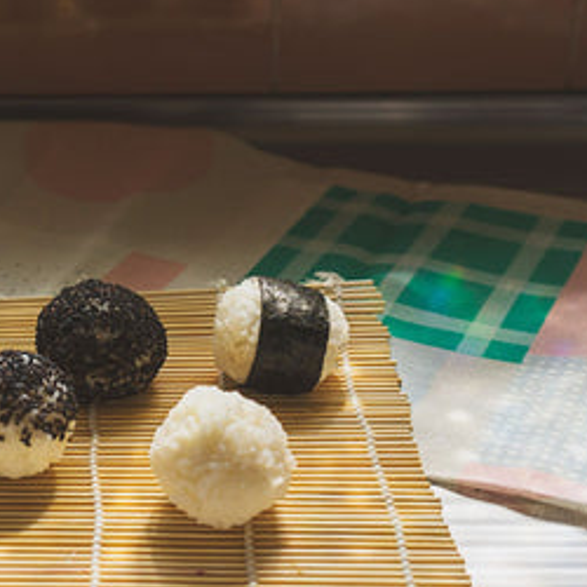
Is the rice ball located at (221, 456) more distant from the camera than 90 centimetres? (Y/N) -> N
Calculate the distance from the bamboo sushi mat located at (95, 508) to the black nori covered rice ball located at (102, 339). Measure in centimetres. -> 7.4 centimetres
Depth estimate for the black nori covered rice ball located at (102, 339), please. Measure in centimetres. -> 74.8 centimetres
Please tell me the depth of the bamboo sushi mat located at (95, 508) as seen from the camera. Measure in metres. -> 0.705 metres
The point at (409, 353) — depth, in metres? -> 0.807 metres
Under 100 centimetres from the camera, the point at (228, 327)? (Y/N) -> Y
